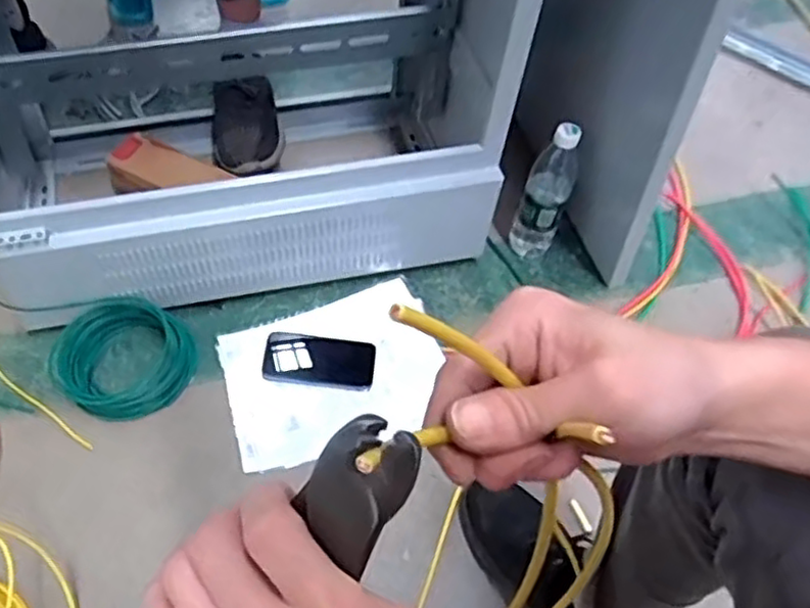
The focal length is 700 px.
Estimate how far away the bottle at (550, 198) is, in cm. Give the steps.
Edges: (574, 123), (521, 258)
True size across the line of sight ≈ 21.7 cm
Apparent size = sqrt((574 - 521)^2 + (258 - 123)^2) = 145 px
Distance = focal length * true size / apparent size = 700 * 21.7 / 145 = 104.8 cm
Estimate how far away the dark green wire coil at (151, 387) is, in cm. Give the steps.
Edges: (48, 358), (199, 358)
True size across the line of sight ≈ 21.2 cm
Apparent size = 199 - 48 = 151 px
Distance = focal length * true size / apparent size = 700 * 21.2 / 151 = 98.3 cm
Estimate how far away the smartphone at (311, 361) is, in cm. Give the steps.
Edges: (264, 355), (374, 368)
True size across the line of sight ≈ 16.1 cm
Apparent size = sqrt((374 - 264)^2 + (368 - 355)^2) = 111 px
Distance = focal length * true size / apparent size = 700 * 16.1 / 111 = 101.5 cm
